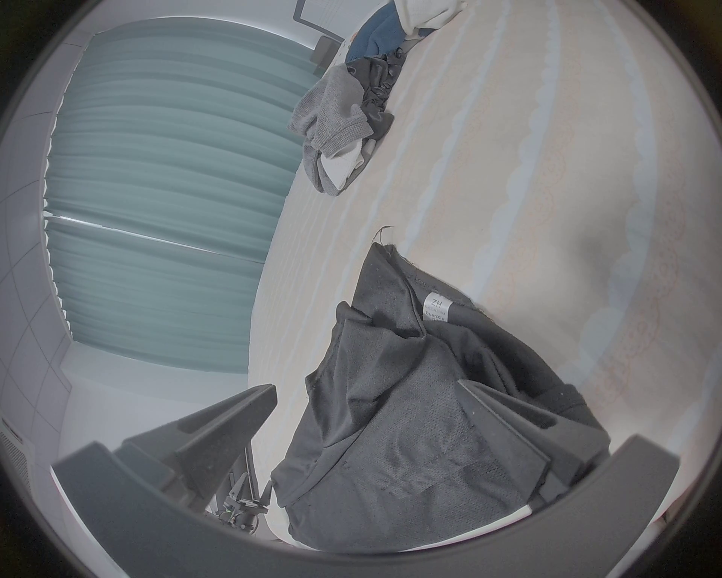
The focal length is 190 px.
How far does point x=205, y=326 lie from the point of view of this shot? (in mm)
I'd say 1648 millimeters.
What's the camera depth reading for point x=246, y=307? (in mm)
Around 1736 millimeters.
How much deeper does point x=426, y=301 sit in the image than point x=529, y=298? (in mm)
I'd say 51 millimeters.
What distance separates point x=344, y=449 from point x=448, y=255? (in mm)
202 millimeters or so.
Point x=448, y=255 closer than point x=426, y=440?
no
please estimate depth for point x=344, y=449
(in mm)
Approximately 161 millimeters.
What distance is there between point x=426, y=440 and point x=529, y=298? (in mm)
Looks like 104 millimeters.
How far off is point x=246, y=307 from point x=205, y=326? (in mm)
Best guess: 519 millimeters.
